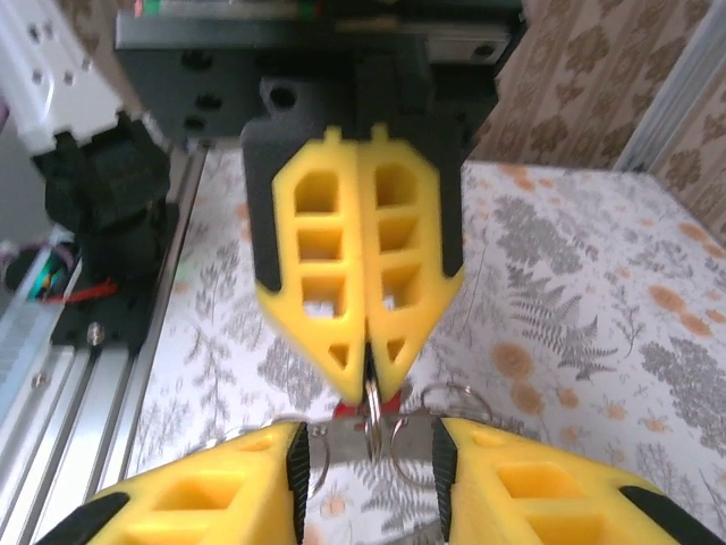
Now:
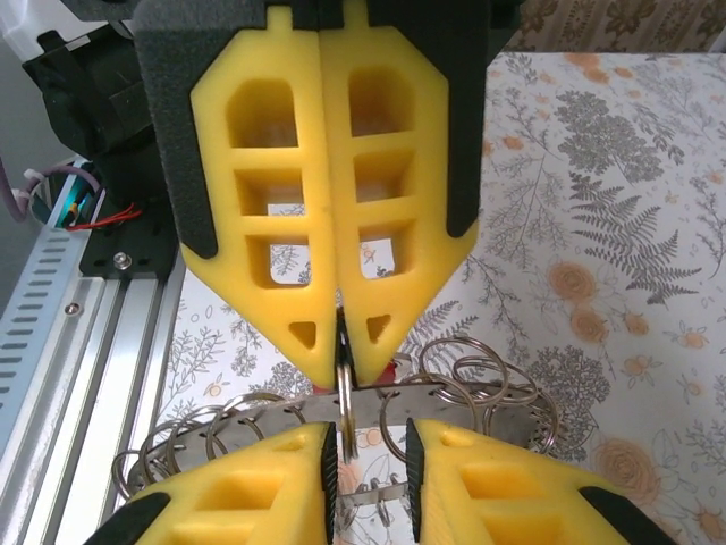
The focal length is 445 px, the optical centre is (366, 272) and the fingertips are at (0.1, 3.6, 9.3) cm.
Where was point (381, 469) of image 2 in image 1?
[343, 538]
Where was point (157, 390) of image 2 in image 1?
[122, 462]
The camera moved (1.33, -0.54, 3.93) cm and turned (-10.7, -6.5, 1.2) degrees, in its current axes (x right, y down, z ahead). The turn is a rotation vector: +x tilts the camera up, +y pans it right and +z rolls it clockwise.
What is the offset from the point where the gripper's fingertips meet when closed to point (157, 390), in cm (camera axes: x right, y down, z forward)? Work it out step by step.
In image 1: (122, 462)
Lens distortion: small
Corrected for the turn = (122, 462) rotated by (10.7, 6.5, -1.2) degrees = (198, 367)
Shift in x = 198 − 157 = 41 px
Pixels from centre = 198 − 366 = -168 px
Depth = (focal length × move right − pixels from centre × move ahead) ÷ shift = (445 × 1.33 − (-168) × 3.93) ÷ 41 = (591.85 − (-660.24)) ÷ 41 = 1252.09 ÷ 41 = 30.5 cm
Right of the camera ≈ -14.5 cm
Down from the camera ≈ 8.2 cm
Offset = (right, down, depth) − fingertips = (-14.5, 8.2, 30.5) − (0.1, 3.6, 9.3) = (-14.6, 4.6, 21.2) cm
Would the fingertips close on that exact spot? no
